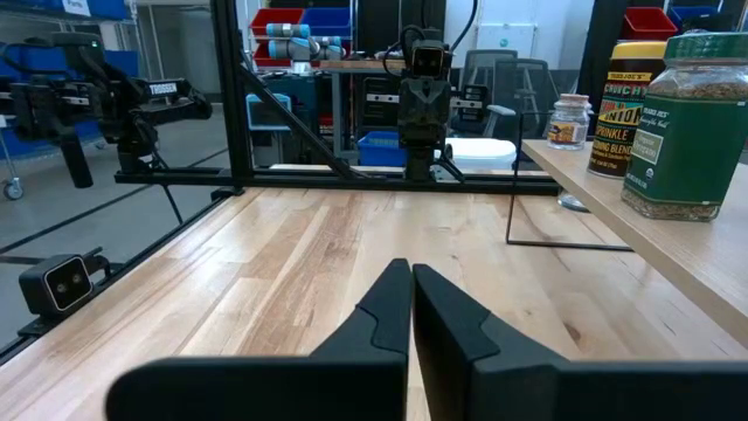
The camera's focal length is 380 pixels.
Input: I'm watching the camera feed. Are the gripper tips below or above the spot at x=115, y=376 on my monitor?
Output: Above
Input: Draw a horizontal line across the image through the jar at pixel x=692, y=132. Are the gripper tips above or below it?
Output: Below
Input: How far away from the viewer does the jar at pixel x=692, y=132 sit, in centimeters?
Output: About 21.7 cm
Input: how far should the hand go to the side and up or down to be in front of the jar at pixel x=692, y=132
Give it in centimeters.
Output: Right 17.2 cm, up 2.4 cm
